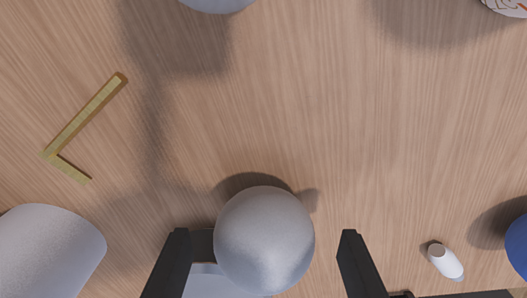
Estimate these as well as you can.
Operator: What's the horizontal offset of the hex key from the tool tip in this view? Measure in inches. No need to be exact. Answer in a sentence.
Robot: Measured left/right from the fingertips, the hex key sits 4 in left.
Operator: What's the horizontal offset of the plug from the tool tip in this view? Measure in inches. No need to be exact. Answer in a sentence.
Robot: Measured left/right from the fingertips, the plug sits 5 in right.
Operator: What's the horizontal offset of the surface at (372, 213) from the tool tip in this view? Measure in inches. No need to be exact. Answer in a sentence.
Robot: Measured left/right from the fingertips, the surface at (372, 213) sits 3 in right.
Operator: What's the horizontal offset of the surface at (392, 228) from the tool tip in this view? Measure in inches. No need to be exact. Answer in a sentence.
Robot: Measured left/right from the fingertips, the surface at (392, 228) sits 4 in right.
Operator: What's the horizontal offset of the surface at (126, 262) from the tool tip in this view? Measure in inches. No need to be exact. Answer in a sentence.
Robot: Measured left/right from the fingertips, the surface at (126, 262) sits 5 in left.
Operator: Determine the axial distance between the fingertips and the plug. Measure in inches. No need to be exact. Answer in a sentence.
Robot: The approach depth from the fingertips to the plug is about 1 in.
